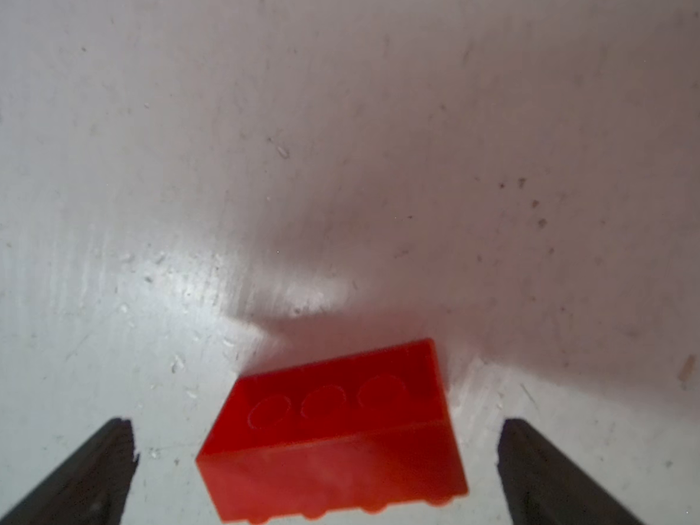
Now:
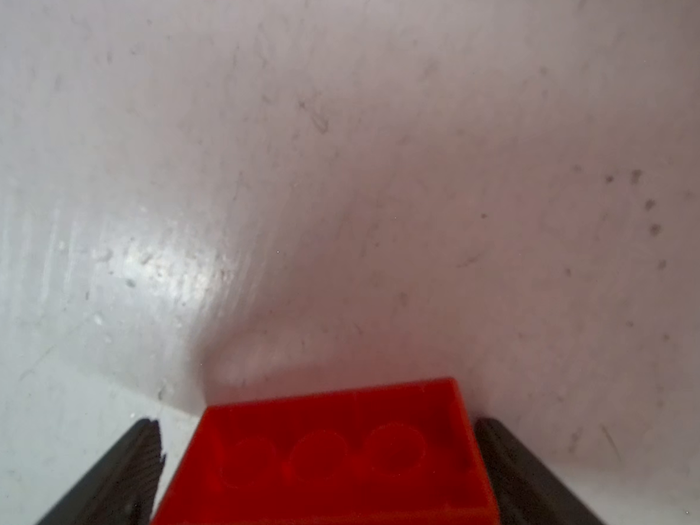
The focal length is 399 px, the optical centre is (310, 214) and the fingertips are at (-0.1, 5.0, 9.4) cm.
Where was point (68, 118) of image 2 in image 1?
[100, 156]
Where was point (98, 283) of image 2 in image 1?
[124, 280]
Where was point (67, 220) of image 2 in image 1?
[100, 232]
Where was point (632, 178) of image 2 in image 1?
[519, 184]
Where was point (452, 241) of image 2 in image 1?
[388, 238]
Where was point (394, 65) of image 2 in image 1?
[334, 108]
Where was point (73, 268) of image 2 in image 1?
[105, 268]
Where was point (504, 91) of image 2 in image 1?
[415, 123]
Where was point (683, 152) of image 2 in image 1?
[554, 163]
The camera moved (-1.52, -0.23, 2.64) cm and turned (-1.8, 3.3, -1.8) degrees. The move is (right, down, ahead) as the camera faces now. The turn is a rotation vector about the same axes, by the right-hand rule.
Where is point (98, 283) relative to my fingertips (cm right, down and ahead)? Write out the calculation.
In image 1: (124, 280)
Lens distortion: small, but non-square pixels can throw off triangulation
Depth by eye ≈ 9.9 cm
Right of the camera = (x − centre x) × depth / focal length = (98 − 310) × 9.9 / 399 = -5.3 cm
Down from the camera = (y − centre y) × depth / focal length = (283 − 214) × 9.9 / 399 = 1.7 cm
From the fingertips = (right, down, depth) − fingertips = (-5.3, 1.7, 9.9) − (-0.1, 5.0, 9.4) = (-5.2, -3.3, 0.5) cm
Between the fingers? no
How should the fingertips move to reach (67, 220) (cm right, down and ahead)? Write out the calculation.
In image 1: (100, 232)
Lens distortion: small
Corrected for the turn = (100, 232) rotated by (1.8, -3.3, 1.8) degrees = (70, 213)
Shift in y = 213 − 220 = -7 px, too small to triangulate
Depth by eye ≈ 9.5 cm
Right of the camera = (x − centre x) × depth / focal length = (67 − 310) × 9.5 / 399 = -5.8 cm
Down from the camera = (y − centre y) × depth / focal length = (220 − 214) × 9.5 / 399 = 0.1 cm
From the fingertips = (right, down, depth) − fingertips = (-5.8, 0.1, 9.5) − (-0.1, 5.0, 9.4) = (-5.7, -4.9, 0.1) cm
Between the fingers? no
